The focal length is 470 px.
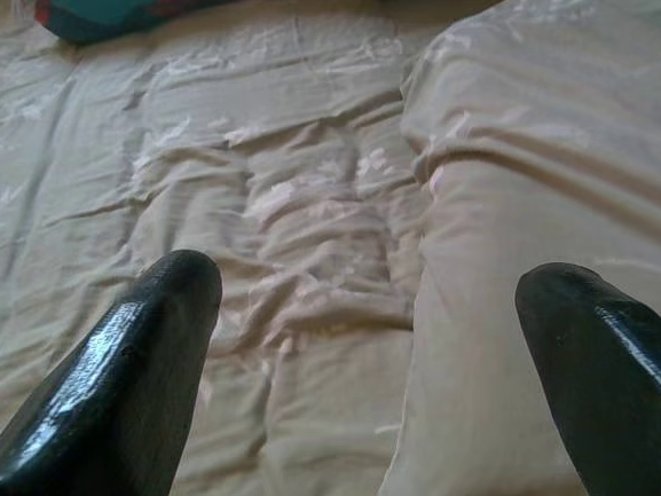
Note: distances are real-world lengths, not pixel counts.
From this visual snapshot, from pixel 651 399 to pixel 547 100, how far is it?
42.4cm

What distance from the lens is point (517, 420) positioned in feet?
0.797

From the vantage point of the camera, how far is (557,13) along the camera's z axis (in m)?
0.511

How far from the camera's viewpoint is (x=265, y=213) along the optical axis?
0.554 meters

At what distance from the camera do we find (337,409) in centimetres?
37.9

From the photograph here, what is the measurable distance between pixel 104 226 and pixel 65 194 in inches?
4.28

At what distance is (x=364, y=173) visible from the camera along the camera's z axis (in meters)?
0.580

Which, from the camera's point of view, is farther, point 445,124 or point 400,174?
point 400,174

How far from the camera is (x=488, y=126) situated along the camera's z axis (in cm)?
41.3

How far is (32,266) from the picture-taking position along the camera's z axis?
21.60 inches

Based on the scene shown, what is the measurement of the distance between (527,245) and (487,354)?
92 millimetres

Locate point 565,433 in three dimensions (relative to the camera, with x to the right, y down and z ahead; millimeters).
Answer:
(45, 36, 87)

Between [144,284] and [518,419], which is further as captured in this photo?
[518,419]

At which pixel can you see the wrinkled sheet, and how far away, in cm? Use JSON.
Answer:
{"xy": [268, 187], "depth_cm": 58.6}

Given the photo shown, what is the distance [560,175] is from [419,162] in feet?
0.531

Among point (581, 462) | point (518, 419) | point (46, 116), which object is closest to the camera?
point (581, 462)

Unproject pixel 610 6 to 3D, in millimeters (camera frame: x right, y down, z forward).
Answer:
(306, -265, 497)

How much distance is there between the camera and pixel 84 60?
892 millimetres
